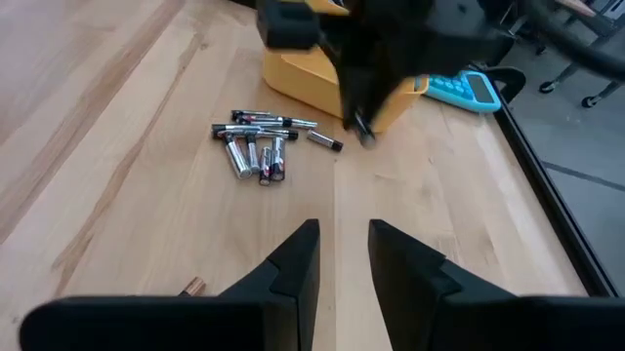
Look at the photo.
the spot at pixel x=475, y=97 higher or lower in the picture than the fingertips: Higher.
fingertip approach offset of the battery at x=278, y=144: 9 inches.
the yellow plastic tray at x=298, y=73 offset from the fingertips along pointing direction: 11 inches.
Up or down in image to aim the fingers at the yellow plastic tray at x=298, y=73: Up.
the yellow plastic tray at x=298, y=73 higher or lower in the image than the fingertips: Higher.
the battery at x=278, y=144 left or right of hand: Left.
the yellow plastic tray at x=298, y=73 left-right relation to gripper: Left.
